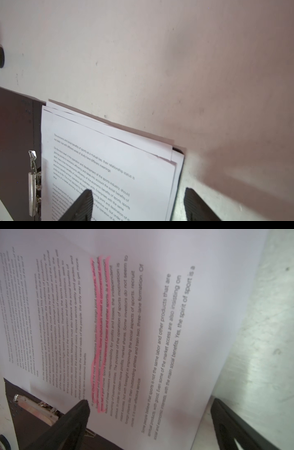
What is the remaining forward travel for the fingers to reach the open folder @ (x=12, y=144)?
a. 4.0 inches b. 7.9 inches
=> b
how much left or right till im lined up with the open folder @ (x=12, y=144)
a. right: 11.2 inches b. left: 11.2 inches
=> b
